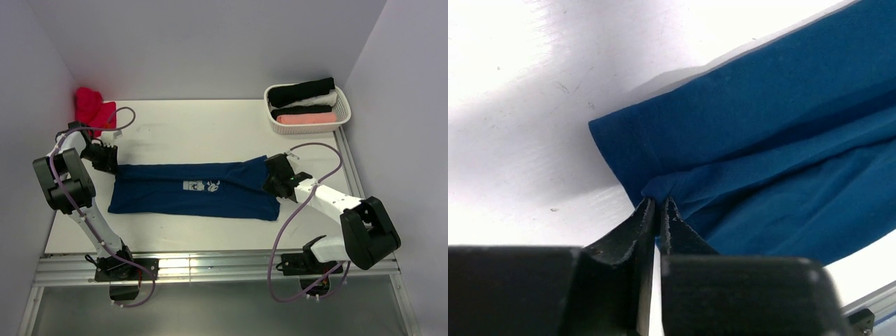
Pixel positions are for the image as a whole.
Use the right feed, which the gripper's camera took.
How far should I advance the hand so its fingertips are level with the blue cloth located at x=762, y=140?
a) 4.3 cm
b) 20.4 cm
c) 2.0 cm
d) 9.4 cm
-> a
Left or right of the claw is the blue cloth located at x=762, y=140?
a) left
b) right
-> b
